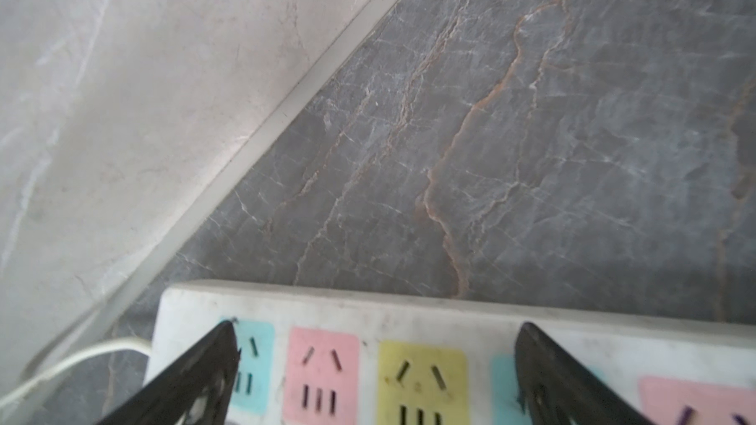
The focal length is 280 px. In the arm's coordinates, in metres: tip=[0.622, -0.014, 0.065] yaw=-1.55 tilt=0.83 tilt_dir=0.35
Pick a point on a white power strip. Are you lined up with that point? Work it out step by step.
White power strip: pixel (349, 357)
Spot straight below the gripper: (399, 323)
Error right in the image ≈ -0.022 m
Error up in the image ≈ -0.014 m
Image right, in the arm's axes = (cos(yaw), sin(yaw)) = (cos(-1.55), sin(-1.55)) = (0.021, -1.000)
Image up, in the arm's axes = (-sin(yaw), cos(yaw)) = (1.000, 0.021)
Move = error right * image right + error up * image up = -0.022 * (0.021, -1.000) + (-0.014) * (1.000, 0.021) = (-0.014, 0.022) m
Goal = tip + move = (0.622, -0.014) + (-0.014, 0.022) = (0.608, 0.008) m
Length of the move = sqrt((-0.014)^2 + 0.022^2) = 0.026 m
Lined up (within 0.02 m)? 0.026 >= 0.02, so no
